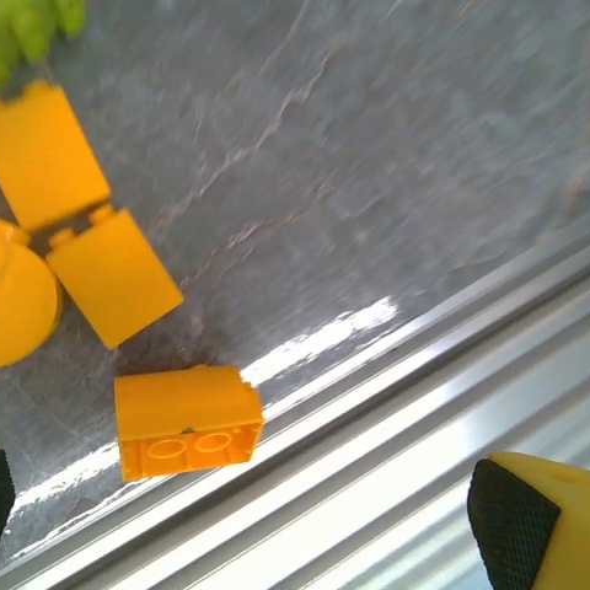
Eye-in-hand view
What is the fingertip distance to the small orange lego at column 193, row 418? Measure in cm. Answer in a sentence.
Measured at the fingertips, my distance to the small orange lego at column 193, row 418 is 6.5 cm.
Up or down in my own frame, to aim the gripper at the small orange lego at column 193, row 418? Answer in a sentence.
For pointing at the small orange lego at column 193, row 418, the required vertical shift in the gripper's frame is down.
